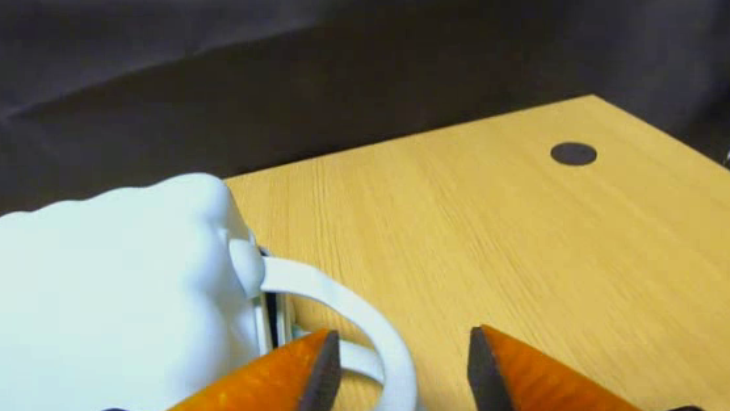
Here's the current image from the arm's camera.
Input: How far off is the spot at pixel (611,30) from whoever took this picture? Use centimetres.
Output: Maybe 45.5 centimetres.
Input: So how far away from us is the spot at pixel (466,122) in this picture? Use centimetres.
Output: The camera is 52.8 centimetres from the spot at pixel (466,122).
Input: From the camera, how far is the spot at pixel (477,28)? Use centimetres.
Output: About 44.3 centimetres.
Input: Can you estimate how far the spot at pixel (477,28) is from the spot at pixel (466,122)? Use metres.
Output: Straight line: 0.144 metres.
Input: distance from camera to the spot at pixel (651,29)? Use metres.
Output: Looks like 0.436 metres.
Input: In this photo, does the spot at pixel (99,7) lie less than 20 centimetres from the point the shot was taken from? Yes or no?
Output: No
